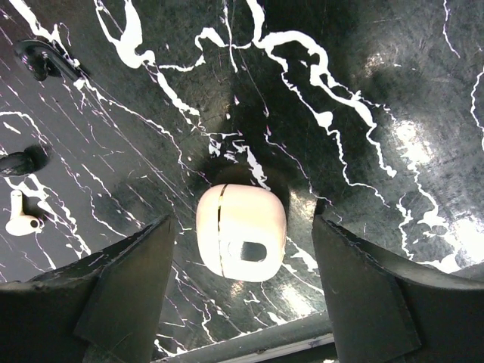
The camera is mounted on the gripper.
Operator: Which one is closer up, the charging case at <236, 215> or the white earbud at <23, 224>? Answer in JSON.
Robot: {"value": "charging case"}
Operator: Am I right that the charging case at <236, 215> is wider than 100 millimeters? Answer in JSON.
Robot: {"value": false}
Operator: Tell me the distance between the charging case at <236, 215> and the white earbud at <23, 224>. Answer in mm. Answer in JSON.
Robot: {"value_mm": 159}
